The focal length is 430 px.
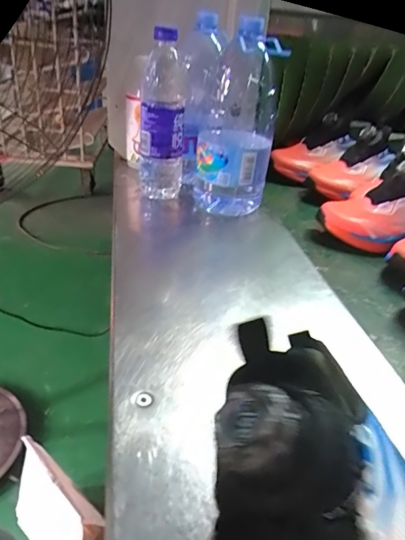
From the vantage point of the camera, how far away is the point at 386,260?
1.916ft

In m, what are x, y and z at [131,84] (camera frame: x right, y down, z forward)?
(-0.112, -0.292, 0.677)

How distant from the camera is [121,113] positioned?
72.8 cm

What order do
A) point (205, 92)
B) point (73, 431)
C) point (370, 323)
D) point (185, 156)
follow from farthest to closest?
point (73, 431) > point (185, 156) > point (205, 92) > point (370, 323)

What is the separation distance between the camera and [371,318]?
50.1cm

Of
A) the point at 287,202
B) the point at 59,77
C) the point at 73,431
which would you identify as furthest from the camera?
the point at 59,77

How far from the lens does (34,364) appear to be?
4.415ft

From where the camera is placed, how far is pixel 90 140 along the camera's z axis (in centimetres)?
219.7

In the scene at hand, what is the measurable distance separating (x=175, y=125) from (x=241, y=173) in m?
0.12

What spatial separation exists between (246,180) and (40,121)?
185.3cm

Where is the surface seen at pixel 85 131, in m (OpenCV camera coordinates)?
(-0.590, -0.695, 2.173)

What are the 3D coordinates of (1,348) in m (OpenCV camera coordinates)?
(-0.635, 0.248, 1.359)

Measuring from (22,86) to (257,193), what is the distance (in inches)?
74.33

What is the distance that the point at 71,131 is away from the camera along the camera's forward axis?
215.3 cm

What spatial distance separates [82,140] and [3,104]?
1.330 ft

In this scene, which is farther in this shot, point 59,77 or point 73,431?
point 59,77

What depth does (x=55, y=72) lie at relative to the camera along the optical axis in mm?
2069

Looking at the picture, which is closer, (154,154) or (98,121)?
(154,154)

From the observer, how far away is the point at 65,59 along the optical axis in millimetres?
2040

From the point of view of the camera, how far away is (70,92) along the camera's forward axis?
210.2cm

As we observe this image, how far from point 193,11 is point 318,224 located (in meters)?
0.35

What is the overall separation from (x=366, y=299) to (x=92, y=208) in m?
1.73

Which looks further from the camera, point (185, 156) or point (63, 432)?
point (63, 432)
